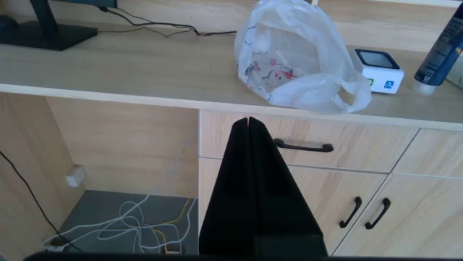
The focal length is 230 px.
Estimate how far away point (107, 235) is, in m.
1.230
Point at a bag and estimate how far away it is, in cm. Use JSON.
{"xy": [296, 54], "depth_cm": 63.2}
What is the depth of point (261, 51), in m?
0.664
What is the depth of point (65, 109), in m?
1.073
